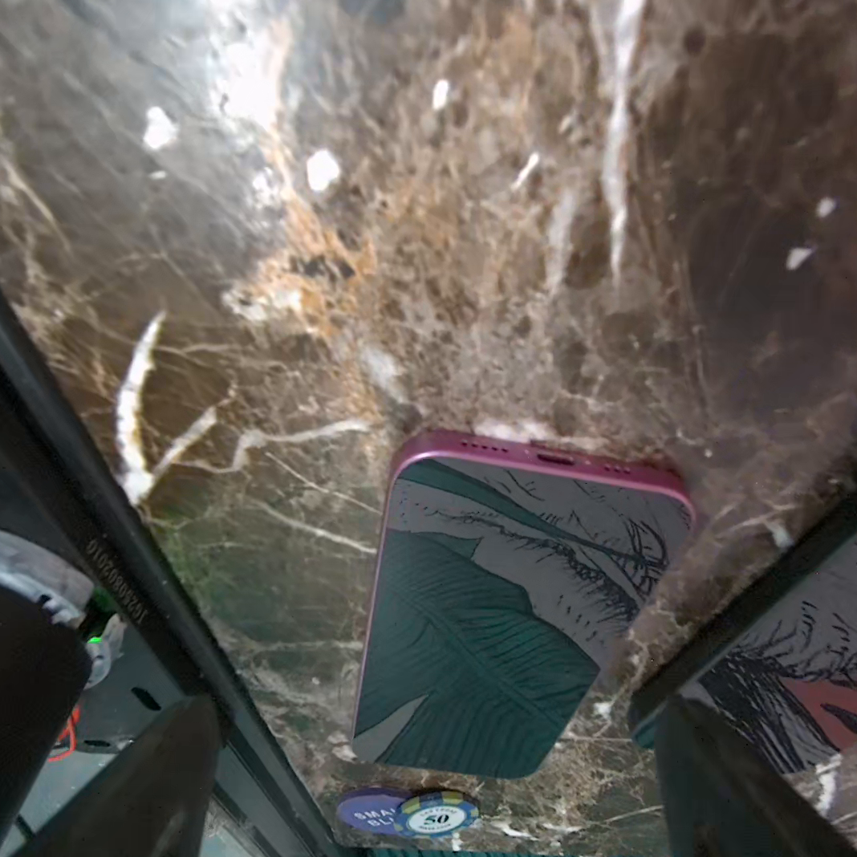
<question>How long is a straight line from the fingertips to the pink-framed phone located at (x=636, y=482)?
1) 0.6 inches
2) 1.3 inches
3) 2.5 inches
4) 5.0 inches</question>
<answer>3</answer>
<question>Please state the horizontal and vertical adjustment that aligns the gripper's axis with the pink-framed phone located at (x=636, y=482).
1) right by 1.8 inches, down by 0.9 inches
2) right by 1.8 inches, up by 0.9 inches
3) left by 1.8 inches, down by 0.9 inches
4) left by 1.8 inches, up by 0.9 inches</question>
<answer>2</answer>
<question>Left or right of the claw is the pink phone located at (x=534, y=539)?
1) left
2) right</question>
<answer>2</answer>
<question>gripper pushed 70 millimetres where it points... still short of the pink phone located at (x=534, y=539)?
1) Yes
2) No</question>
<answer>2</answer>
